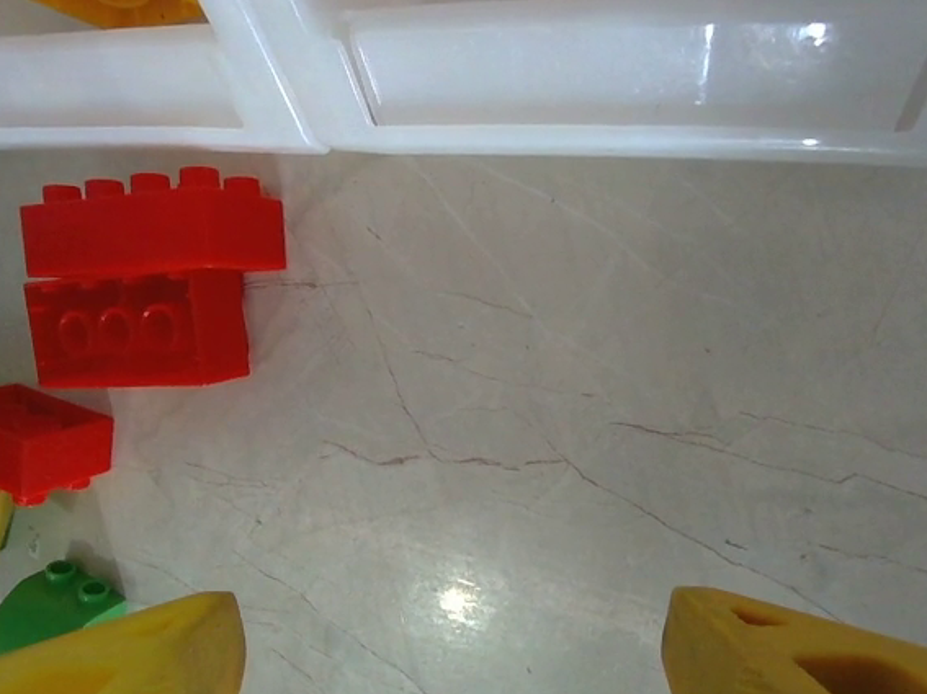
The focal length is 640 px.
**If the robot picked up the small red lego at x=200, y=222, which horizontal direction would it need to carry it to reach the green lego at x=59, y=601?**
left

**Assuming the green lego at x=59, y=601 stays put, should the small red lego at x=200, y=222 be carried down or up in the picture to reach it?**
down

